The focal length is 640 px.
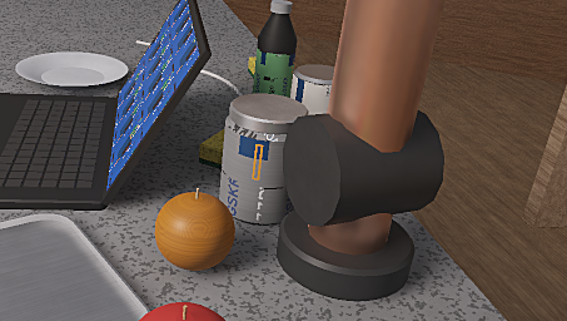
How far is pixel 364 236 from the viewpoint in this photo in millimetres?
588

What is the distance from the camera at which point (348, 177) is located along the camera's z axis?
0.534 m

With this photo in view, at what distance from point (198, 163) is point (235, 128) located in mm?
169

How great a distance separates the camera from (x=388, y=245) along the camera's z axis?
618mm

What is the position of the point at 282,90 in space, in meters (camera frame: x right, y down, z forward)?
(-0.003, -0.103, 0.960)

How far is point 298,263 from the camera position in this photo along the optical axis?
0.590 metres

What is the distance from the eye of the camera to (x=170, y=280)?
581 mm

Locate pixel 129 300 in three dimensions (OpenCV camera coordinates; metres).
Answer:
(-0.133, 0.121, 0.543)

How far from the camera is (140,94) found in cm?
78.9

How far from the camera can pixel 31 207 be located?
25.88 inches

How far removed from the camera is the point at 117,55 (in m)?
1.176

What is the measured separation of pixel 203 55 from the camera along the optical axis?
622mm

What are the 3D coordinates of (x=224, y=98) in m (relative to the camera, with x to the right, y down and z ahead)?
(-0.095, -0.100, 1.033)
